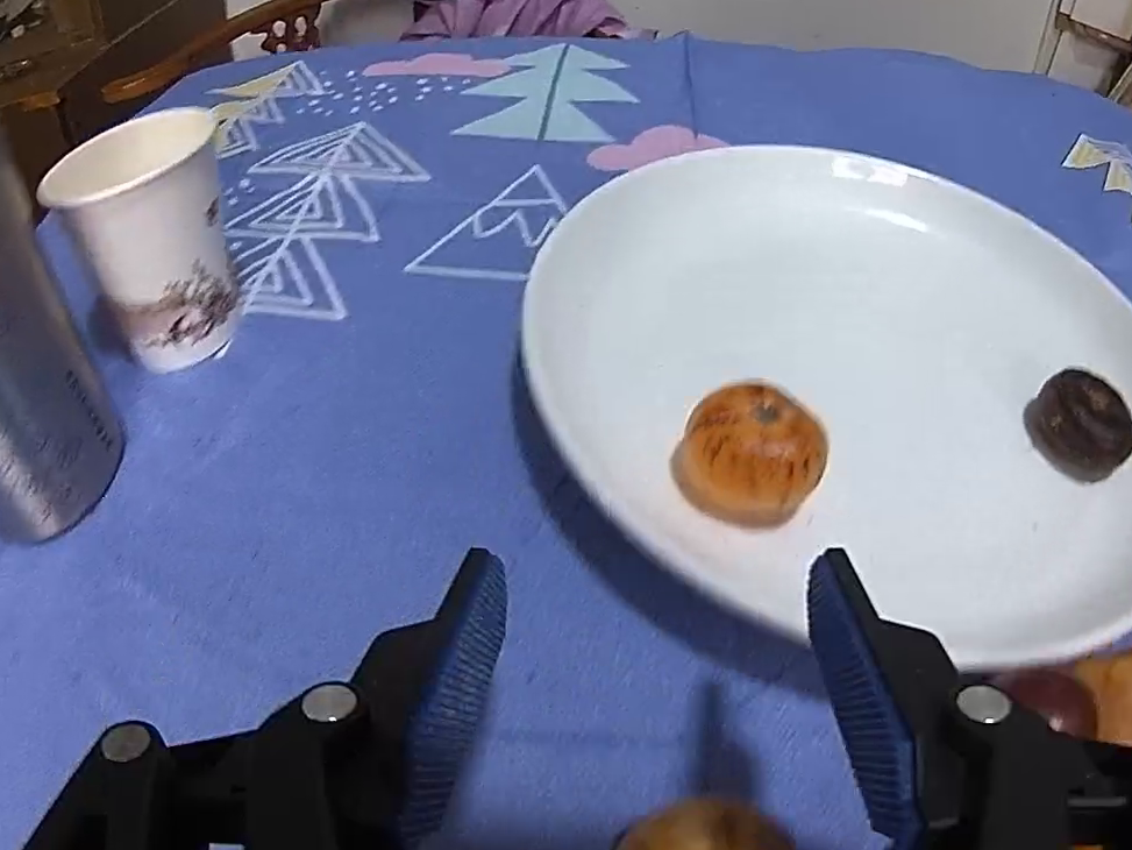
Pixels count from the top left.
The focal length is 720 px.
- To lose sight of the paper cup as quickly as possible by panning, which way should the camera go, right or left?
- right
- To push the orange fruit at (749, 451) away from the paper cup, should I put my hand on the right or left side of the orange fruit at (749, 451), as seen from the camera?
- left
- When the orange fruit at (749, 451) is spotted before the dark brown fruit at (1081, 424) during a straight side-to-side glance across the photo, toward which side, right or left, is the glance moving?
- right
- If a horizontal line sweeps up the photo from its bottom edge, which would it touch first, the paper cup or the dark brown fruit at (1081, 424)?
- the dark brown fruit
- Rotate this image 180 degrees: would the paper cup then appear lower than the dark brown fruit at (1081, 424)?
- yes
